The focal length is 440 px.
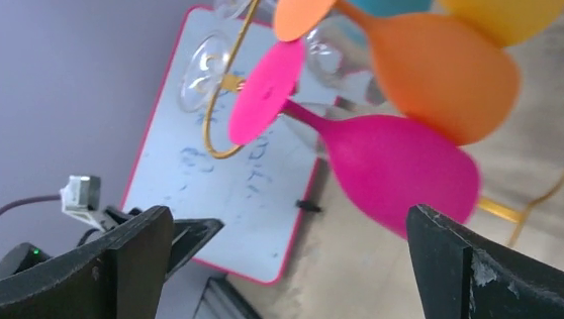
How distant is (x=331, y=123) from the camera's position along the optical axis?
0.292 m

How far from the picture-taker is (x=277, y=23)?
28.2 cm

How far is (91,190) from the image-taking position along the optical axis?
0.498 m

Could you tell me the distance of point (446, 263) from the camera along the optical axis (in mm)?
110

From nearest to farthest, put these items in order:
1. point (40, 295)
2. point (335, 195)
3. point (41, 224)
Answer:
1. point (40, 295)
2. point (335, 195)
3. point (41, 224)

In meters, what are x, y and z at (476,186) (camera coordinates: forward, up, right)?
(0.305, -0.019, 0.137)

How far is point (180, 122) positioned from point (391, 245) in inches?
15.86

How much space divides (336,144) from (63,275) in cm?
22.6

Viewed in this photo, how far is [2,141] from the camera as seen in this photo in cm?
71.0

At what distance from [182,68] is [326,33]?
0.426 meters

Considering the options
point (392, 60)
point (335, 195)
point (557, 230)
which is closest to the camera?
point (392, 60)

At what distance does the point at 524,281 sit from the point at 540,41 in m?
0.516

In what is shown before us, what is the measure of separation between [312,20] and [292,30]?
0.019 metres

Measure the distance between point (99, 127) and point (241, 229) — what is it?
30.8cm

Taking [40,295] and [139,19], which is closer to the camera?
[40,295]

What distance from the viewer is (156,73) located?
2.635 ft

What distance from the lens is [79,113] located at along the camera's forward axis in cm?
75.6

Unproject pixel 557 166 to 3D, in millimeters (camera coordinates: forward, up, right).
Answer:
(440, -7, 283)

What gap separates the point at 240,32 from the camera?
339 mm

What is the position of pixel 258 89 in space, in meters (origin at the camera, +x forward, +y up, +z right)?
(0.276, 0.044, -0.015)

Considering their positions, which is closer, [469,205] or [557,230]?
[469,205]

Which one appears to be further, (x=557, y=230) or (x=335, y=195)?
(x=335, y=195)

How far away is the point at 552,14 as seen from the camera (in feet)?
0.968
